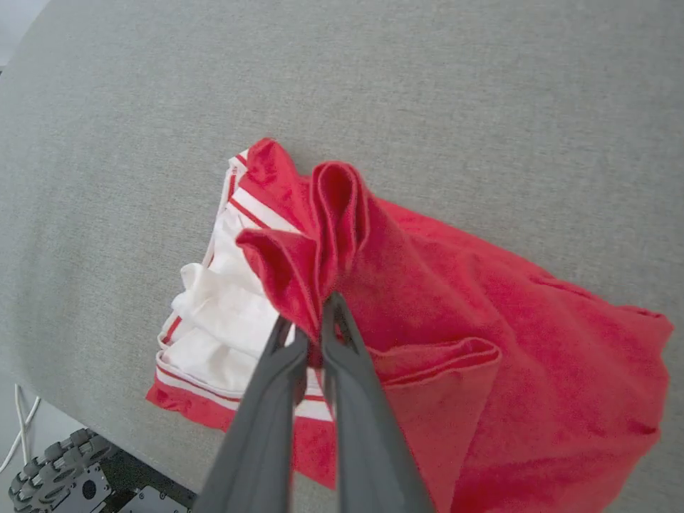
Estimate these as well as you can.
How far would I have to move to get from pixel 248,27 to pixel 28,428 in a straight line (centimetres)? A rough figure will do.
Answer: 98 cm.
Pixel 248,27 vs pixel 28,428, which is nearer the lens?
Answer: Pixel 248,27.
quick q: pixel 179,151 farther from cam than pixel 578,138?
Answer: Yes.
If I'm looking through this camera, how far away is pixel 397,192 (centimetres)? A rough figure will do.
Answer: 23 cm.
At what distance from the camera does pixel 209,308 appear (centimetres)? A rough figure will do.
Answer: 20 cm.
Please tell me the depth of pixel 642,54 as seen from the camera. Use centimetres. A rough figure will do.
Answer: 23 cm.
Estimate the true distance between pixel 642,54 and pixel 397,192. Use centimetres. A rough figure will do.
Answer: 18 cm.
